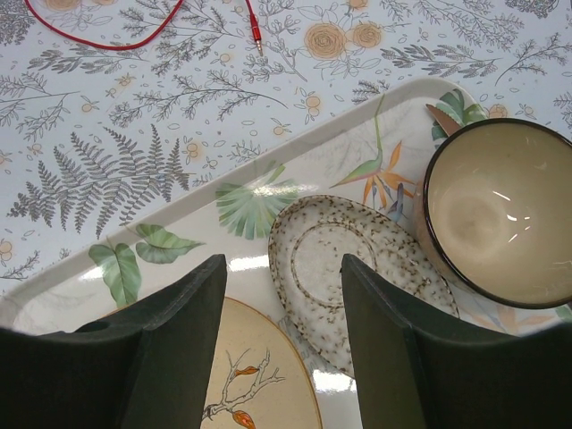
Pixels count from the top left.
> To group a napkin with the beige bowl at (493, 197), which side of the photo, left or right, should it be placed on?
Right
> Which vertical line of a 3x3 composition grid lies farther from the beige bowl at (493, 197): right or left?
Left
